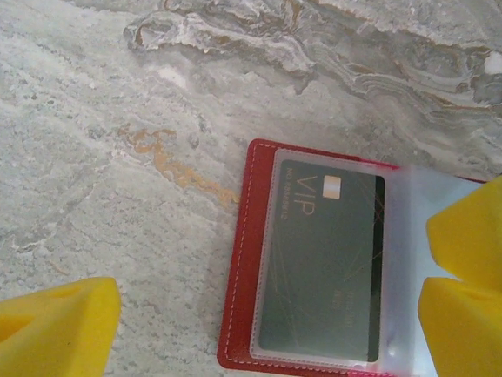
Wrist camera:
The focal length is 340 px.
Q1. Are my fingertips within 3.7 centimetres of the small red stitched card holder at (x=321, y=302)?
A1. no

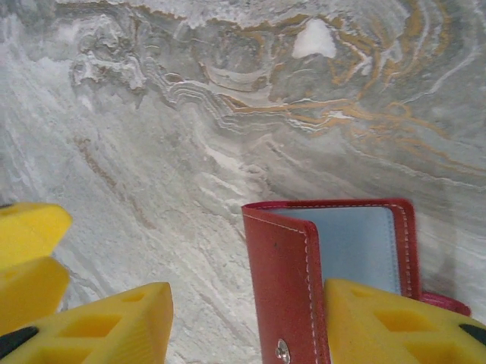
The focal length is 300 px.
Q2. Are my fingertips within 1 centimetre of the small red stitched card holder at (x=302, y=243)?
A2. no

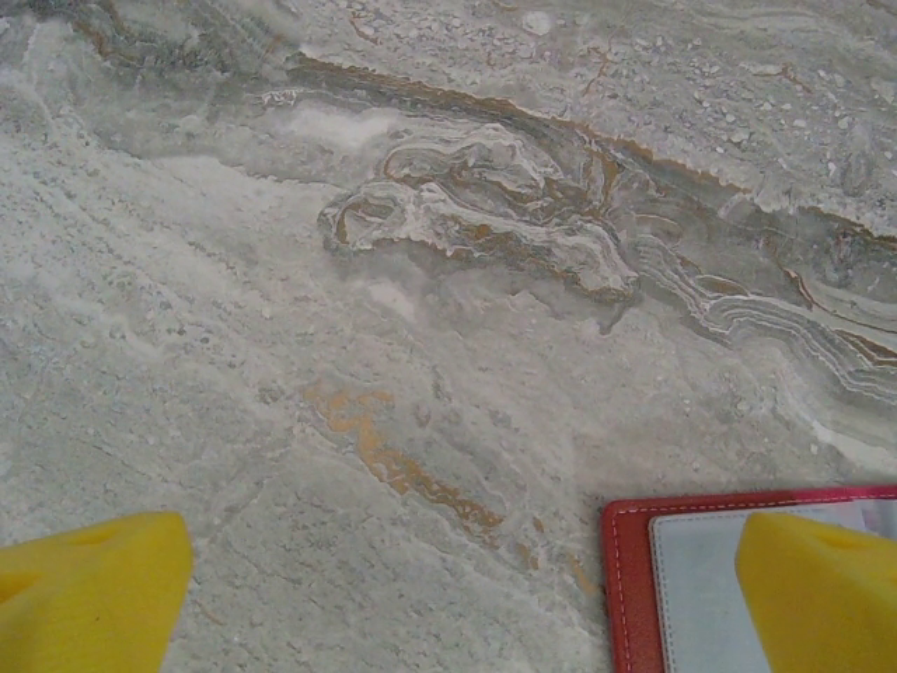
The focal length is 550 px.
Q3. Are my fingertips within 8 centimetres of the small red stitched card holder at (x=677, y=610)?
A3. no

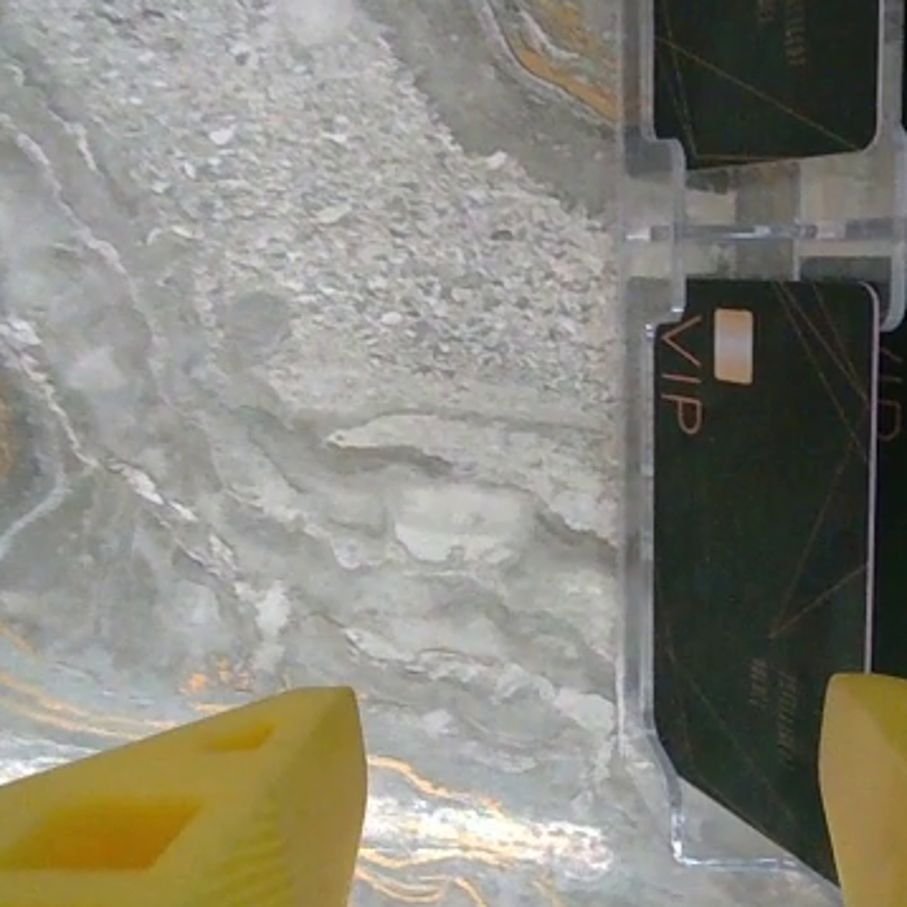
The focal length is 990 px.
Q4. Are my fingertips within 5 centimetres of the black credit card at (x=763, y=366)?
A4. no

